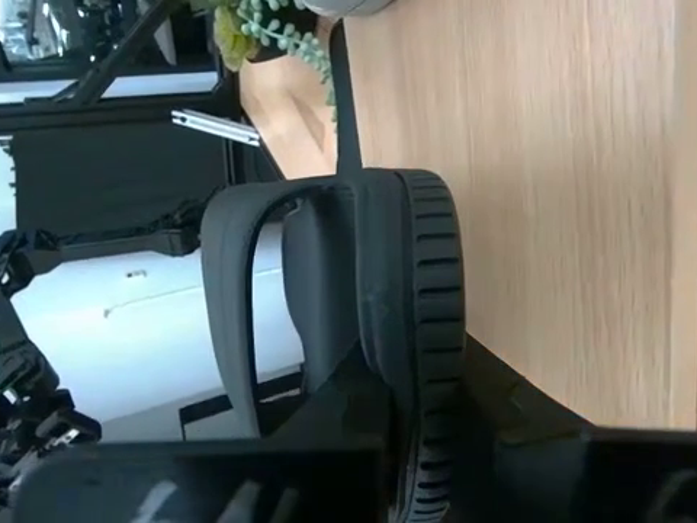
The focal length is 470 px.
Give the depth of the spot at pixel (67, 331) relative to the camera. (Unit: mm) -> 3016 millimetres
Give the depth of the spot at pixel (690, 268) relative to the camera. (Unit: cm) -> 12.8 centimetres
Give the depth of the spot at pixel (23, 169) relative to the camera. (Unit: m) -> 3.113 metres
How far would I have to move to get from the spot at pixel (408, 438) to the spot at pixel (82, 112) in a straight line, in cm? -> 78.4 centimetres
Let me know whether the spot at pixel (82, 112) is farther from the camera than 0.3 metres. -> yep
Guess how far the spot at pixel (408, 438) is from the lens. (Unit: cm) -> 8.0 centimetres
